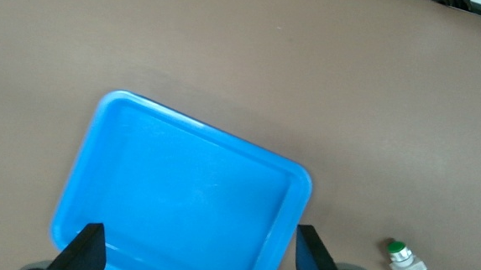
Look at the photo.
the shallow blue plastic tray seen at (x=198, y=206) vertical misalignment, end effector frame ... 10 cm down
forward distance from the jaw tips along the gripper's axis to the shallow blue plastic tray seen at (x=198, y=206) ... 33 cm
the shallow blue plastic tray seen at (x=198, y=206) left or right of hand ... left
